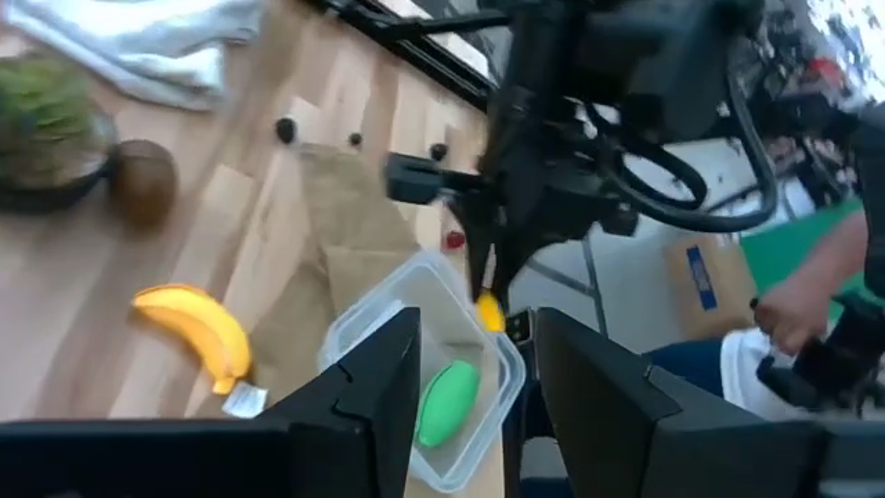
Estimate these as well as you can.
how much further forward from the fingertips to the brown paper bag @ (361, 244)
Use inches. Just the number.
14.6
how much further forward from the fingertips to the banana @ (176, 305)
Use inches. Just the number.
7.8
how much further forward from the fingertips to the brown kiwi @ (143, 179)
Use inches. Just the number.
9.4
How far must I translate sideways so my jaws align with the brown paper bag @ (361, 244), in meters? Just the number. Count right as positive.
-0.104
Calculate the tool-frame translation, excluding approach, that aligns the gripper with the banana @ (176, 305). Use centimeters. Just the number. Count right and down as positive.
(-21.0, 9.3)
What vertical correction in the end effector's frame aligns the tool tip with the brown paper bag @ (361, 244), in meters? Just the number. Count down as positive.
0.104
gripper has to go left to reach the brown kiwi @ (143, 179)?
yes
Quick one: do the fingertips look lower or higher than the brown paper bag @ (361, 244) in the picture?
lower
